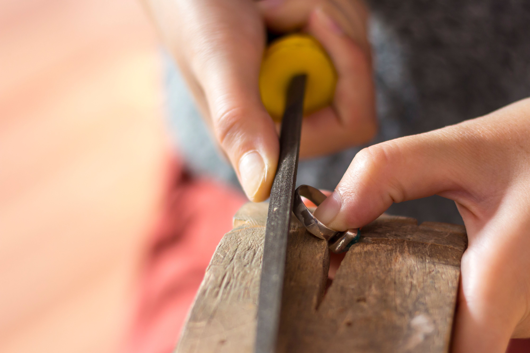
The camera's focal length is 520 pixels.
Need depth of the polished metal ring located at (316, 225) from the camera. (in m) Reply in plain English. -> From the lens, the polished metal ring located at (316, 225) is about 0.14 metres away.
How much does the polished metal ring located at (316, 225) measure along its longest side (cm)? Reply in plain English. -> The span of the polished metal ring located at (316, 225) along its longest direction is 2 centimetres.
